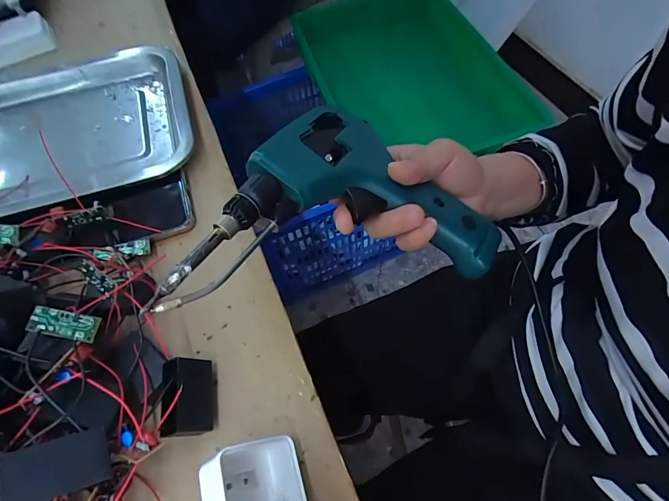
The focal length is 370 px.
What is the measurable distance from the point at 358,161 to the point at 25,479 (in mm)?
255

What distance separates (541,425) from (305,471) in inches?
9.86

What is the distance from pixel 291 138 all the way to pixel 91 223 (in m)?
0.216

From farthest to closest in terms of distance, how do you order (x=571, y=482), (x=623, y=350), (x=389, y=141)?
(x=389, y=141) > (x=571, y=482) > (x=623, y=350)

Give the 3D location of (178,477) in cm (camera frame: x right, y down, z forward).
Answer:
(-10.3, 15.0, 24.6)

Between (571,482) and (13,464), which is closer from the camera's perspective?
(13,464)

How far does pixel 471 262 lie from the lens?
0.846ft

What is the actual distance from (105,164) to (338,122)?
271 mm

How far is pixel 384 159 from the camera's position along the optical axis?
0.264 metres

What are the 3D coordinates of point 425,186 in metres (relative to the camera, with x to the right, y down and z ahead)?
(0.064, -0.045, 0.263)

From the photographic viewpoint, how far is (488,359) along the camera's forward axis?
1.332ft

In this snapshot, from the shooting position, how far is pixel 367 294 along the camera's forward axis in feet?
3.802

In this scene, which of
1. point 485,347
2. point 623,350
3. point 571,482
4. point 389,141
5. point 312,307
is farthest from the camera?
point 389,141

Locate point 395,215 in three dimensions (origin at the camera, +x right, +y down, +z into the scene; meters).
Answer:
(0.041, -0.024, 0.251)

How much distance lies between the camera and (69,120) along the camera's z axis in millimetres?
412

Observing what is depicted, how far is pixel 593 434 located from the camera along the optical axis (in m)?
0.313

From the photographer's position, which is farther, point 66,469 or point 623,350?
point 623,350

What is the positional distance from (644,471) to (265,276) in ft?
1.102

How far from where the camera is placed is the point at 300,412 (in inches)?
10.25

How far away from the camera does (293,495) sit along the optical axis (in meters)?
0.228

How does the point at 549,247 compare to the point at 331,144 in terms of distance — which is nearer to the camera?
the point at 331,144

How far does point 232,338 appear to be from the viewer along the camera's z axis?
0.291m

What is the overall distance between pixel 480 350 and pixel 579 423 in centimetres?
11.3
